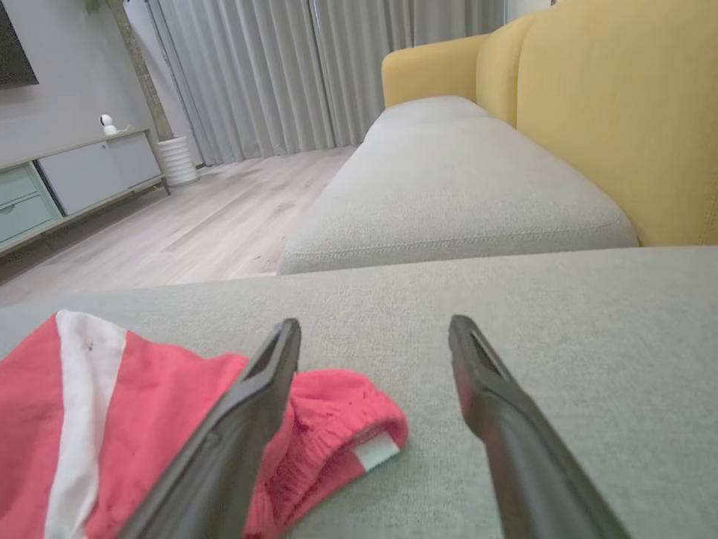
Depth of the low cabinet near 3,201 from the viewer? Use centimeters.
About 178.6 cm from the camera.
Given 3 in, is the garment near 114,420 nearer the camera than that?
No.
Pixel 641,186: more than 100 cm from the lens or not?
No.
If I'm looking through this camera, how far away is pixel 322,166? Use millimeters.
2946 mm or so.
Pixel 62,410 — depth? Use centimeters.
It's about 16.0 cm away.
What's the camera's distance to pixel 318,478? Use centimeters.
Pixel 318,478 sits about 17.2 cm away.
